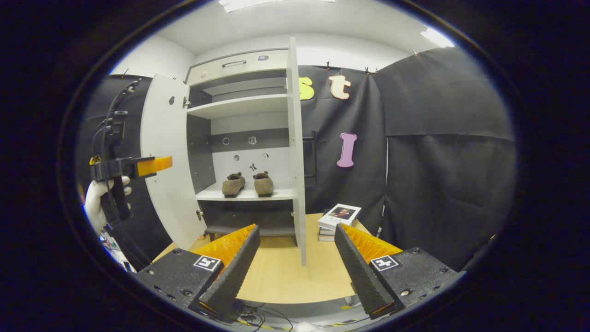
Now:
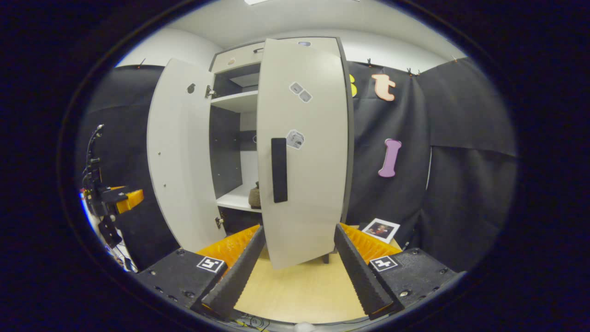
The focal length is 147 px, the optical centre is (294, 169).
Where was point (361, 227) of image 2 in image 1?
[325, 212]
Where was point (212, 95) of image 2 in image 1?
[188, 105]
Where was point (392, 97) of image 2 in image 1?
[346, 95]
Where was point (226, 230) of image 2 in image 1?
[206, 222]
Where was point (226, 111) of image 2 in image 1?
[199, 118]
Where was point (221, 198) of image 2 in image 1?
[200, 193]
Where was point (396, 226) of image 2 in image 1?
[358, 209]
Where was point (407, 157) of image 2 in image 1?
[364, 148]
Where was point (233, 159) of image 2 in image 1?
[206, 160]
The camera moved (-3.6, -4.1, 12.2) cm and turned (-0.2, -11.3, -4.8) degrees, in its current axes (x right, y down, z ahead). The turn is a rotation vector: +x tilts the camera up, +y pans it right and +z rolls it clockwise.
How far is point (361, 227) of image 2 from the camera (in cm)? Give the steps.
In image 1: (325, 212)
Lens distortion: too large to triangulate
Depth by eye ≈ 73.4 cm
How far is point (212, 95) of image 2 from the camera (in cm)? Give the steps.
In image 1: (188, 105)
Lens distortion: too large to triangulate
Depth by eye ≈ 42.1 cm
